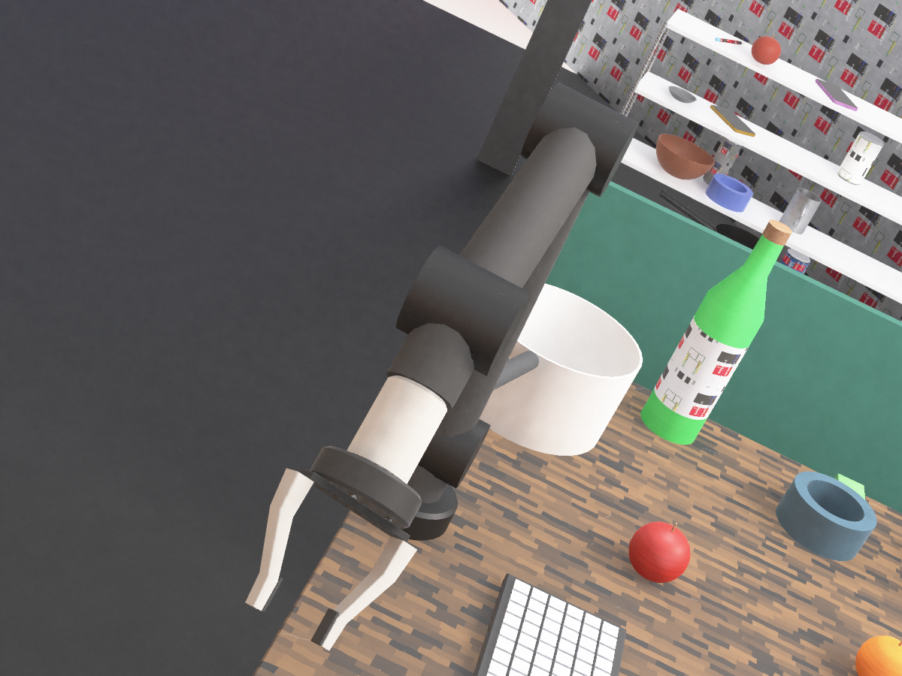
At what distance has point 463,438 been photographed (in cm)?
141.4

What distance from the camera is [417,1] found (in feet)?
20.362

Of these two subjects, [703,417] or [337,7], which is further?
[337,7]

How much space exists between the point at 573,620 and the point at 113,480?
1.541 meters

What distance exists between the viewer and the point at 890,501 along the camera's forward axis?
2316mm

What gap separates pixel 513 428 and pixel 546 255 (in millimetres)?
418

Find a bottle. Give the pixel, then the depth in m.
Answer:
(713, 345), 1.782 m

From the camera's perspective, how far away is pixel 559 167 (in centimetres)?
120.0

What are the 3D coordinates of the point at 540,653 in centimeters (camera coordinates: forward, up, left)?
(135.9, -29.1, -8.2)

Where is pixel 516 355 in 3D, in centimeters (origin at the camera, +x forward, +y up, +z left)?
(162.1, -1.9, -7.2)

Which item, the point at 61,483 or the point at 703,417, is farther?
the point at 61,483

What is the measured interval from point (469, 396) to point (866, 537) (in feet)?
2.070

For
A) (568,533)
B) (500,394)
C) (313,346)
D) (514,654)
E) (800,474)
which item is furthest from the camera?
(313,346)

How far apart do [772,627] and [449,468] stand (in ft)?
1.392

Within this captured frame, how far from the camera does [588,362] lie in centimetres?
182.9

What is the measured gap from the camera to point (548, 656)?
53.52 inches

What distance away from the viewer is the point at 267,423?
10.259ft

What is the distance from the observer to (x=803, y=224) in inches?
148.91
